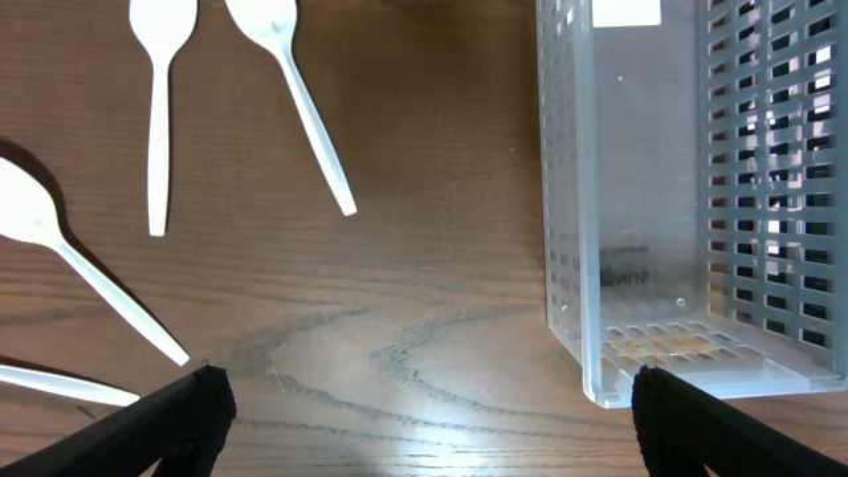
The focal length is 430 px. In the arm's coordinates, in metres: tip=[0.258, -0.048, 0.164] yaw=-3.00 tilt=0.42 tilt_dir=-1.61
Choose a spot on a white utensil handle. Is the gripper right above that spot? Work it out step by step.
White utensil handle: at (122, 302)
Where the gripper would land: (403, 281)
Error right in the image: about -0.173 m
Error up in the image: about -0.014 m
Image right, in the arm's axes = (cos(yaw), sin(yaw)) = (cos(-3.00), sin(-3.00)) = (-0.990, -0.141)
Image up, in the arm's axes = (-sin(yaw), cos(yaw)) = (0.141, -0.990)
Move = error right * image right + error up * image up = -0.173 * (-0.990, -0.141) + (-0.014) * (0.141, -0.990) = (0.169, 0.038) m
New position = tip + move = (0.258, -0.048) + (0.169, 0.038) = (0.427, -0.010) m
Length of the move = sqrt(0.169^2 + 0.038^2) = 0.173 m
Lined up (within 0.02 m)? 0.173 >= 0.02, so no
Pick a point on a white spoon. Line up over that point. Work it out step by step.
White spoon: at (28, 207)
Where the gripper would land: (403, 281)
Error right in the image: about -0.220 m
Error up in the image: about 0.043 m
Image right, in the arm's axes = (cos(yaw), sin(yaw)) = (cos(-3.00), sin(-3.00)) = (-0.990, -0.141)
Image up, in the arm's axes = (-sin(yaw), cos(yaw)) = (0.141, -0.990)
Move = error right * image right + error up * image up = -0.220 * (-0.990, -0.141) + 0.043 * (0.141, -0.990) = (0.224, -0.012) m
New position = tip + move = (0.258, -0.048) + (0.224, -0.012) = (0.482, -0.060) m
Length of the move = sqrt(0.224^2 + (-0.012)^2) = 0.224 m
Already lined up (within 0.02 m)? 0.224 >= 0.02, so no
